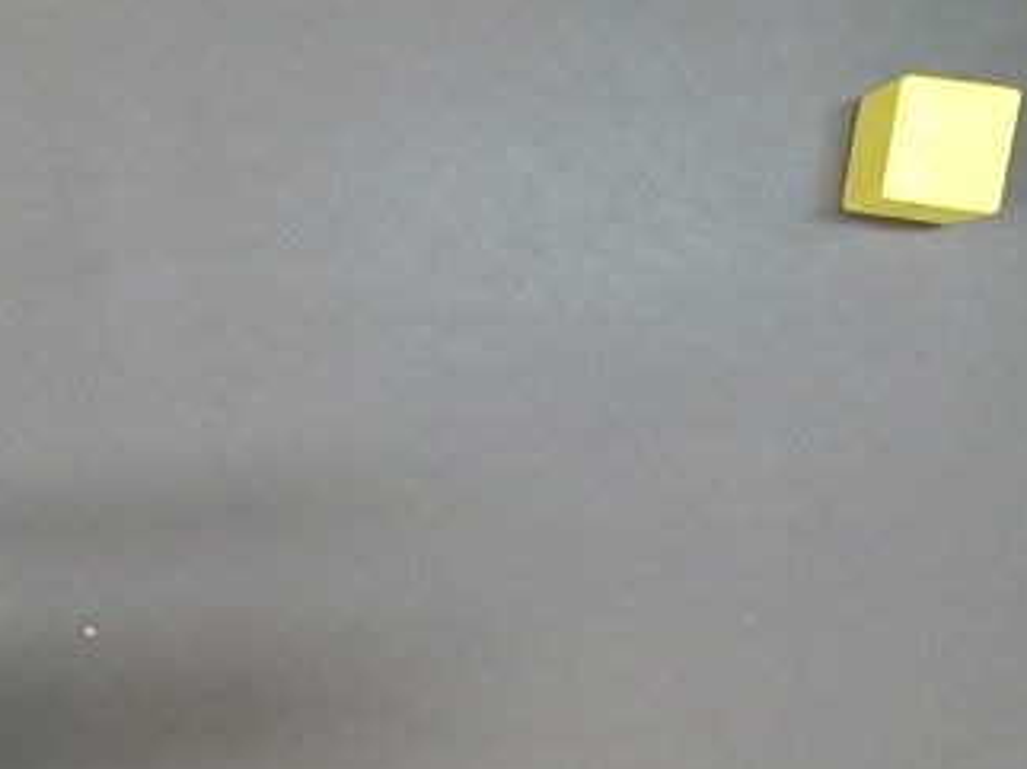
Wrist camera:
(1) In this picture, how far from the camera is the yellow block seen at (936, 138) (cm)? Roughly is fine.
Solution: 49 cm.
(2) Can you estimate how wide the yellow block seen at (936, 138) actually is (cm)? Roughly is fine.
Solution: 6 cm.
